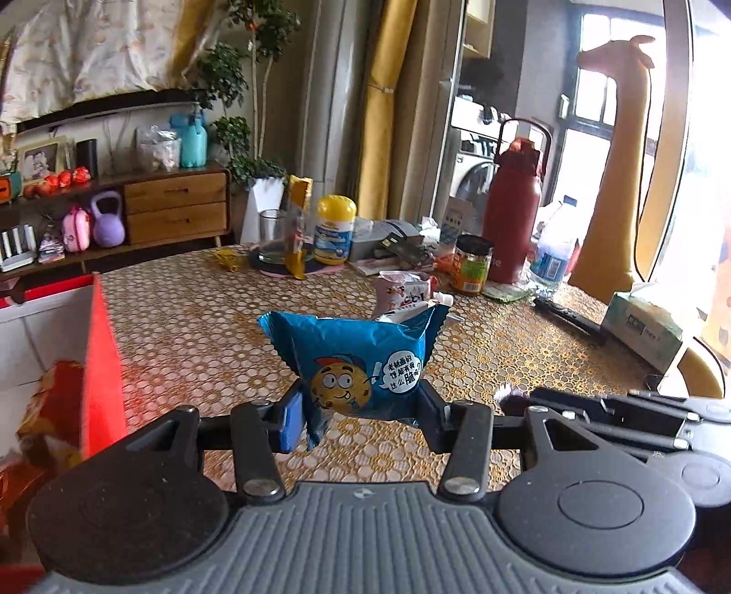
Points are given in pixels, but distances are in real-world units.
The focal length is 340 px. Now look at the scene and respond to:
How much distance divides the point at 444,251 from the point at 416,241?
5.7cm

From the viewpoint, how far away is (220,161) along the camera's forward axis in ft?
4.83

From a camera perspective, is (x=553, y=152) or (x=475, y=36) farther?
(x=553, y=152)

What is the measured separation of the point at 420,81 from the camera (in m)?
1.32

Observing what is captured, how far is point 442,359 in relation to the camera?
378 millimetres

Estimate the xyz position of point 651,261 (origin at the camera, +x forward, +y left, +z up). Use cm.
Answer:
(79.0, -90.6, 13.7)

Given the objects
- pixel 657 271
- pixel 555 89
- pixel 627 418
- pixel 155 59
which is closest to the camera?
pixel 627 418

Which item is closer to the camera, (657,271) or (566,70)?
(657,271)

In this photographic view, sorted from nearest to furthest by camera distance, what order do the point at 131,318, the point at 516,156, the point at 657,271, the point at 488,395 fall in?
the point at 488,395 → the point at 131,318 → the point at 516,156 → the point at 657,271

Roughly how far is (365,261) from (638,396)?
0.46 metres

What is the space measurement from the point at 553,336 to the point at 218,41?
1.80 metres

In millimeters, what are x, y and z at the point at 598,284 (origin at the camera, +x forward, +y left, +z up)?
(780, -644, 56)

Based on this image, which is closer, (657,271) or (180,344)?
(180,344)

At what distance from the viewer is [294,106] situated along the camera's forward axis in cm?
153.4

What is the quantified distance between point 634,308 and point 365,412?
1.675 ft

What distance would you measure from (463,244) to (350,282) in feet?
0.59

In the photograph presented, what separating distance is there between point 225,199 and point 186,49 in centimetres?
82.7

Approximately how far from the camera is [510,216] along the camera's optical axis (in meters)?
0.53

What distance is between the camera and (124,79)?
3.339ft

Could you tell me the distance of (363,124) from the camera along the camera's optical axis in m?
1.45

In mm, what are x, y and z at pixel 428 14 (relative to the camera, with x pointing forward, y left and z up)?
(1132, -297, 1329)

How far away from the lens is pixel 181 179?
1.29 meters

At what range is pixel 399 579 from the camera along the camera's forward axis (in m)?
0.04
